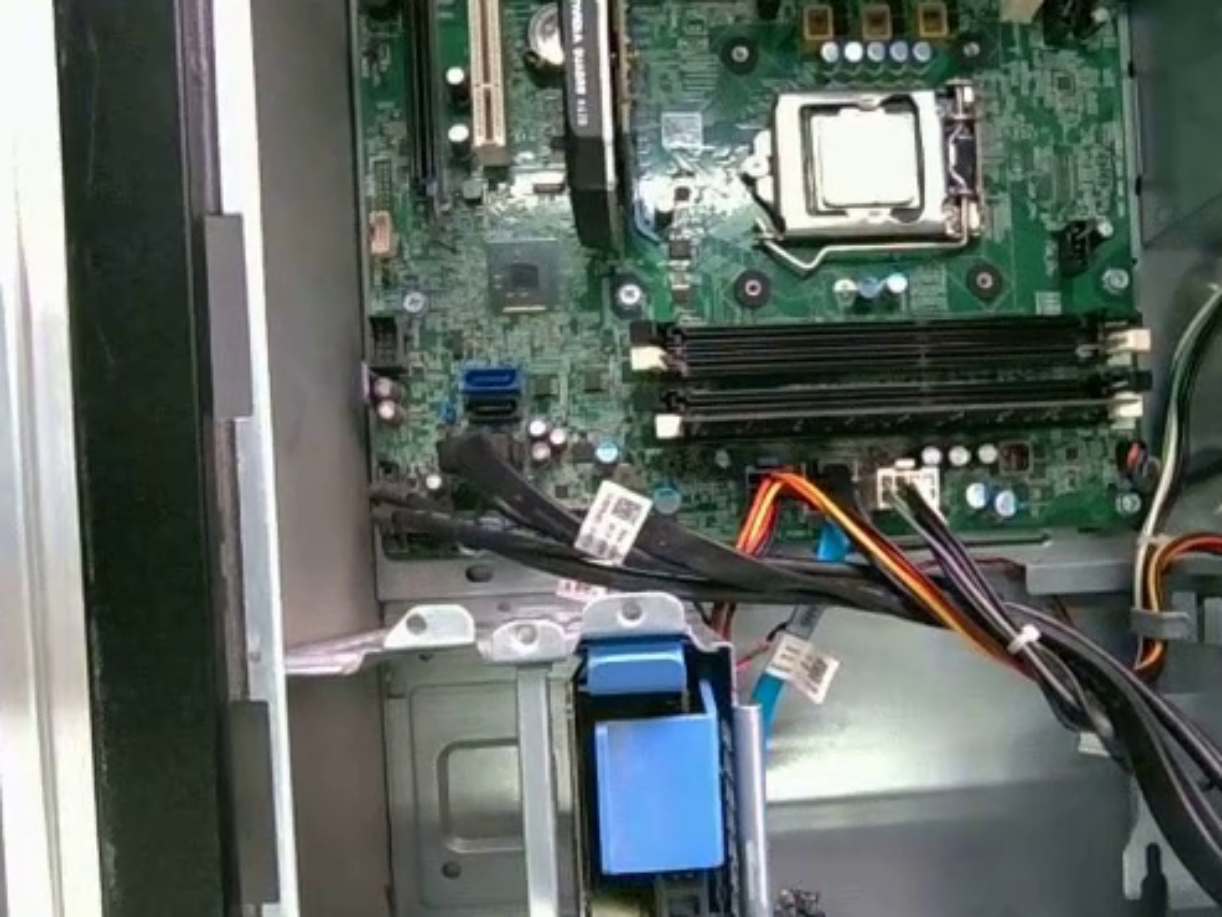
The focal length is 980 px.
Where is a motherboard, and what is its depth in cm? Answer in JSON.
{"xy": [717, 226], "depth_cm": 30.9}
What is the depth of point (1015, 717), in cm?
33.2
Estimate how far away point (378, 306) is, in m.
0.302
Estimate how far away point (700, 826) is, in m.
0.168
